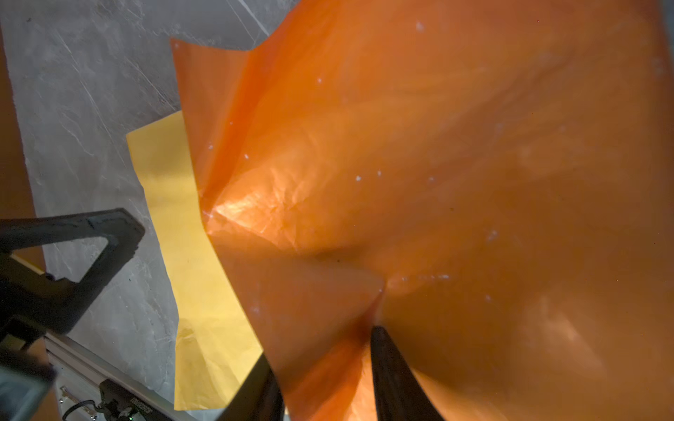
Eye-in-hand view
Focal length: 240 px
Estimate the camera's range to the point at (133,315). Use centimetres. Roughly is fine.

33 centimetres

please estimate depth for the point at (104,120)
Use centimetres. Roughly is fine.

28 centimetres

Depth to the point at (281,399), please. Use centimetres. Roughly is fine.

8 centimetres

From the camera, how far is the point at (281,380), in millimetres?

78 millimetres

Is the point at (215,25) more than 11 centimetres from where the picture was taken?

yes

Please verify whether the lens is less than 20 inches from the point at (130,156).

yes

